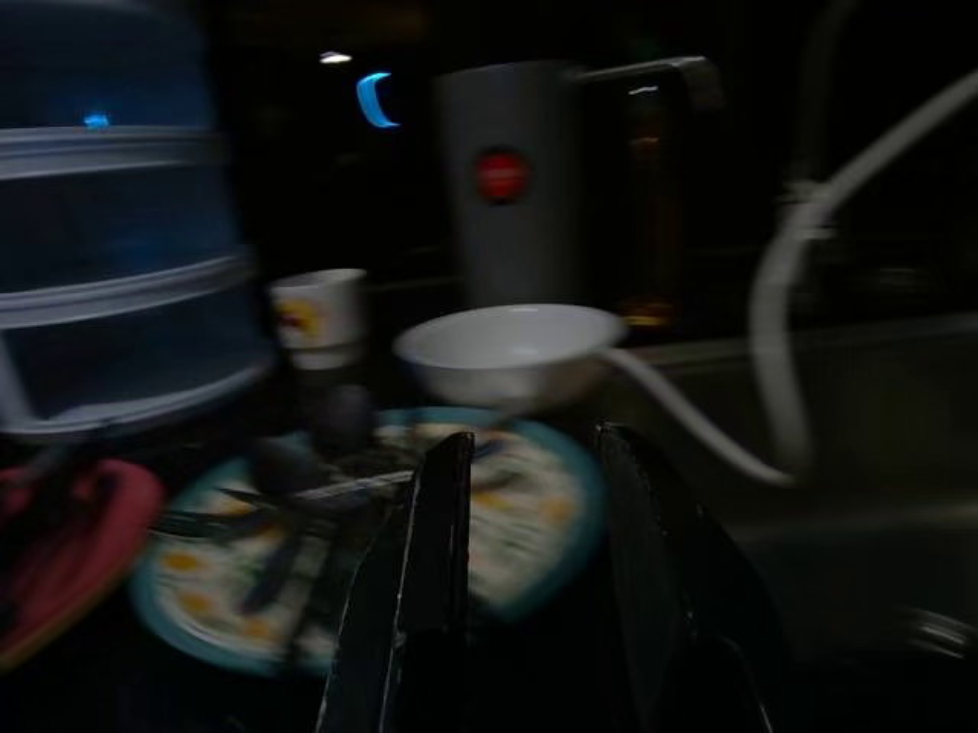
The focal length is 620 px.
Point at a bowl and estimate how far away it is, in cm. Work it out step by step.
Location: (527, 370)
Endpoints: (401, 358), (598, 358)
Span in pixels = 598 - 401 = 197 px
Physical span ≈ 13.6 cm
Distance = focal length * physical span / span in pixels = 620 * 13.6 / 197 = 42.8 cm
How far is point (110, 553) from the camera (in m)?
0.280
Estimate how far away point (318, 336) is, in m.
0.566
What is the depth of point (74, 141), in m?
0.417
